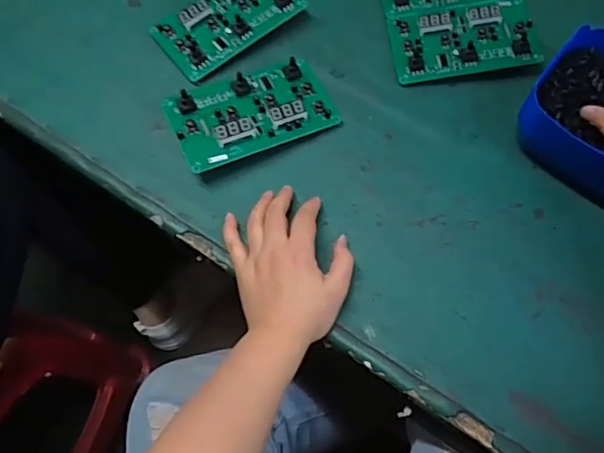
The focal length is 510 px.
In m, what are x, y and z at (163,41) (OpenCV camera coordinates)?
(-0.159, -0.217, 0.614)

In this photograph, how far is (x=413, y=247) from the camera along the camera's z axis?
500 mm

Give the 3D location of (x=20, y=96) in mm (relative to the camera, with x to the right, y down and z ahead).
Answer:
(-309, -146, 606)

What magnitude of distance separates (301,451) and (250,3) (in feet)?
1.812

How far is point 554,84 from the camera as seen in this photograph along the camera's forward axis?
507mm

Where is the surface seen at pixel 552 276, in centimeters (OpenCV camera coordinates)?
(24.1, 4.8, 47.2)

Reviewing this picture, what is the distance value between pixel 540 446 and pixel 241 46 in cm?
50.8

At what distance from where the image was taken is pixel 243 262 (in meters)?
0.487

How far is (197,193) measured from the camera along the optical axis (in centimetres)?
53.8

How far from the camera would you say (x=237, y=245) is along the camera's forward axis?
0.493 metres

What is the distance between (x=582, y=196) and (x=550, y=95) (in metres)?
0.110

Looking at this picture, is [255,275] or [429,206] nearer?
[255,275]

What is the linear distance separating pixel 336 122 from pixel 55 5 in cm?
38.7

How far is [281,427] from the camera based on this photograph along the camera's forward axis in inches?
24.99

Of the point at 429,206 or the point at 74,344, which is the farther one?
the point at 74,344

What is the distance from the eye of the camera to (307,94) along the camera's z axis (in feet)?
1.854

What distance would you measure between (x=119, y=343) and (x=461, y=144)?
0.865 meters

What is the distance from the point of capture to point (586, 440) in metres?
0.416

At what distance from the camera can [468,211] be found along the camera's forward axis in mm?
509

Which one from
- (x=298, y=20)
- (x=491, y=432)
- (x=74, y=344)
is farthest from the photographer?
(x=74, y=344)

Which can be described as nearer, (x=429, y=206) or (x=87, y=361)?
(x=429, y=206)

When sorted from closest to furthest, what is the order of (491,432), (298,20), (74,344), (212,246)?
(491,432) → (212,246) → (298,20) → (74,344)

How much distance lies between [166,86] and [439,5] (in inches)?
13.37
